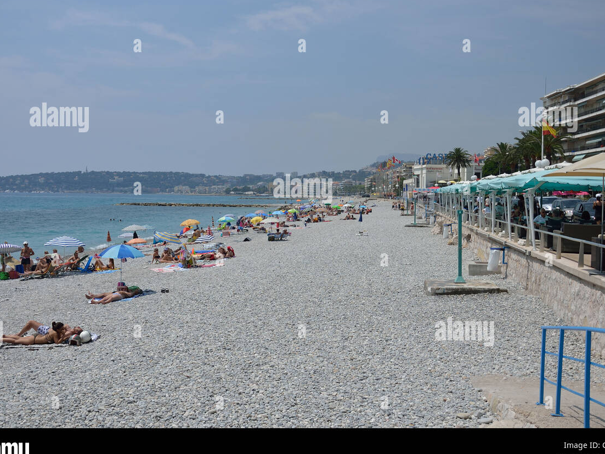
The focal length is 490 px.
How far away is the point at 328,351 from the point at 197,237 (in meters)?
24.6

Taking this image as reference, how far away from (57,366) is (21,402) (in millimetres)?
1424

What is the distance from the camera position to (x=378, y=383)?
6.64 m

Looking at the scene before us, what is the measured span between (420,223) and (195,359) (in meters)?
32.1

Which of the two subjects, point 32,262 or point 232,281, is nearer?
point 232,281

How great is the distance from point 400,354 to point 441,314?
2654 mm

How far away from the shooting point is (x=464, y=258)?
17908 millimetres

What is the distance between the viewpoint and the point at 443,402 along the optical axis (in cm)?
588

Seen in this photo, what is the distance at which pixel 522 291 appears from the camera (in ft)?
37.3

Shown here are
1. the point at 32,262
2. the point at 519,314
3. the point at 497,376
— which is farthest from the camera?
the point at 32,262

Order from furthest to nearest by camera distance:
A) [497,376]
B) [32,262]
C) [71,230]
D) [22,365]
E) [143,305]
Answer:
[71,230] → [32,262] → [143,305] → [22,365] → [497,376]

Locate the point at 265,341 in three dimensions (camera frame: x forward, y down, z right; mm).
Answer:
(8892, 2074, -680)

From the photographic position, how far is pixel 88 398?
6.53m

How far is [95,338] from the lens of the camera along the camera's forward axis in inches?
371

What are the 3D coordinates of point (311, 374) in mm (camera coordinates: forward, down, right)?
(7104, 2131, 127)

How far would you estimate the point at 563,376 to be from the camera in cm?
640

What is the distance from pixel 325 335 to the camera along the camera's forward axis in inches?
357

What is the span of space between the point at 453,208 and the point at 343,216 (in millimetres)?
31720

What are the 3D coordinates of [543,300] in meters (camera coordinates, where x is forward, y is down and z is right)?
(10.18, 1.53, 5.04)

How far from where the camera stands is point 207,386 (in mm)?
6766

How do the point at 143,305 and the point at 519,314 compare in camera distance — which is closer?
the point at 519,314

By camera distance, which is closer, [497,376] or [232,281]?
[497,376]
